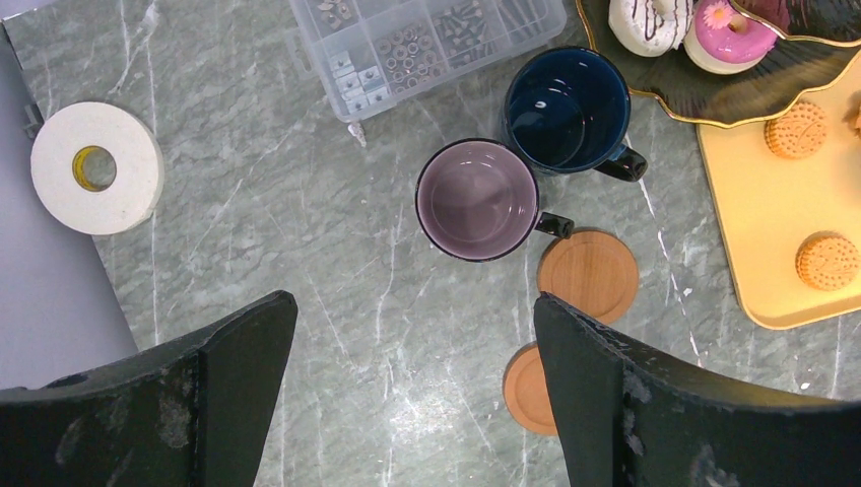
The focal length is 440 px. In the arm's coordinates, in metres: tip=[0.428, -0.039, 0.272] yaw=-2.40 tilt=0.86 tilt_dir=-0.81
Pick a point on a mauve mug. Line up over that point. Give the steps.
Mauve mug: at (476, 188)
Where the gripper would land: (432, 256)
Offset right in the image ≈ 0.040 m
Offset up in the image ≈ 0.061 m
Image right, in the arm's axes = (cos(yaw), sin(yaw)) = (cos(-2.40), sin(-2.40)) = (-0.737, -0.675)
Image up, in the arm's axes = (-sin(yaw), cos(yaw)) = (0.675, -0.737)
Move = offset right * image right + offset up * image up = 0.040 * (-0.737, -0.675) + 0.061 * (0.675, -0.737) = (0.012, -0.072) m
New position = tip + move = (0.428, -0.039) + (0.012, -0.072) = (0.440, -0.111) m
Length of the move = sqrt(0.012^2 + (-0.072)^2) = 0.073 m
Lined up before moving (within 0.02 m)? 0.073 >= 0.02, so no
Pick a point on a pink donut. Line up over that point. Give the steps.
Pink donut: at (730, 41)
Where the gripper would land: (432, 256)
Offset right in the image ≈ 0.237 m
Offset up in the image ≈ 0.176 m
Image right, in the arm's axes = (cos(yaw), sin(yaw)) = (cos(-2.40), sin(-2.40)) = (-0.737, -0.675)
Image up, in the arm's axes = (-sin(yaw), cos(yaw)) = (0.675, -0.737)
Move = offset right * image right + offset up * image up = 0.237 * (-0.737, -0.675) + 0.176 * (0.675, -0.737) = (-0.056, -0.290) m
New position = tip + move = (0.428, -0.039) + (-0.056, -0.290) = (0.372, -0.329) m
Length of the move = sqrt((-0.056)^2 + (-0.290)^2) = 0.295 m
Lined up before moving (within 0.02 m)? 0.295 >= 0.02, so no
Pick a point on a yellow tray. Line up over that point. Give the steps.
Yellow tray: at (784, 200)
Where the gripper would land: (432, 256)
Offset right in the image ≈ 0.315 m
Offset up in the image ≈ 0.053 m
Image right, in the arm's axes = (cos(yaw), sin(yaw)) = (cos(-2.40), sin(-2.40)) = (-0.737, -0.675)
Image up, in the arm's axes = (-sin(yaw), cos(yaw)) = (0.675, -0.737)
Move = offset right * image right + offset up * image up = 0.315 * (-0.737, -0.675) + 0.053 * (0.675, -0.737) = (-0.196, -0.252) m
New position = tip + move = (0.428, -0.039) + (-0.196, -0.252) = (0.232, -0.291) m
Length of the move = sqrt((-0.196)^2 + (-0.252)^2) = 0.319 m
Lined up before moving (within 0.02 m)? 0.319 >= 0.02, so no
